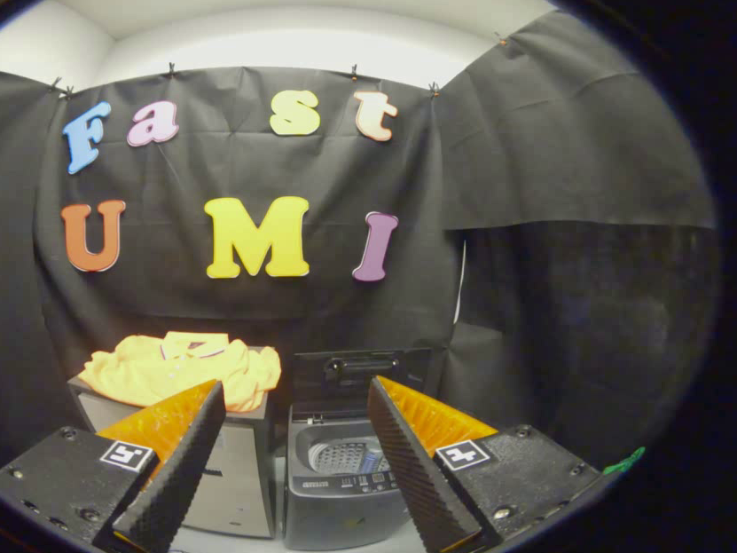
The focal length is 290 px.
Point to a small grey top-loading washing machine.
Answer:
(338, 490)

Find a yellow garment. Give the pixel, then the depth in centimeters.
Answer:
(183, 370), 42.1 centimeters

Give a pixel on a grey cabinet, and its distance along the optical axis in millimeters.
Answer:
(234, 481), 384 millimeters

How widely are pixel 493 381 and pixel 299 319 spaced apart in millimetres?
771

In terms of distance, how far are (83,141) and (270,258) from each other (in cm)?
102.0

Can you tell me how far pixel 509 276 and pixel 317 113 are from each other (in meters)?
0.949

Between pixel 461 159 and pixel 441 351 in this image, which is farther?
pixel 441 351

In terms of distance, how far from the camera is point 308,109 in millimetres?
882

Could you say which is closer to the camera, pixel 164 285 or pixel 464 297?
pixel 164 285

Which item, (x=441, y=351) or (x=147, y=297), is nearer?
(x=147, y=297)

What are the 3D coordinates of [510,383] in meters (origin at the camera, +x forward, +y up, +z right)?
(0.828, -0.410, 0.515)

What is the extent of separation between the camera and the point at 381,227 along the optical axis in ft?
3.432

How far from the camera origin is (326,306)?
1.034 meters

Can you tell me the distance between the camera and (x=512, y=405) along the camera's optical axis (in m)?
0.792

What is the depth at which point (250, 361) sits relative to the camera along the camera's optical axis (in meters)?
0.531

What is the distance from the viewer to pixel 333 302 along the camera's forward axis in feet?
3.407

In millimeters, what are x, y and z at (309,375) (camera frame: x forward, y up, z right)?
(651, -280, -132)

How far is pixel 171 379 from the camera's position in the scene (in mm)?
383

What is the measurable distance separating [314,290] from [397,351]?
430 mm

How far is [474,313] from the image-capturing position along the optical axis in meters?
1.044
